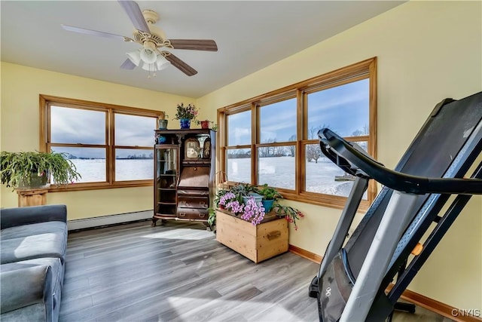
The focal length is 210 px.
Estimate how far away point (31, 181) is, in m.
2.637
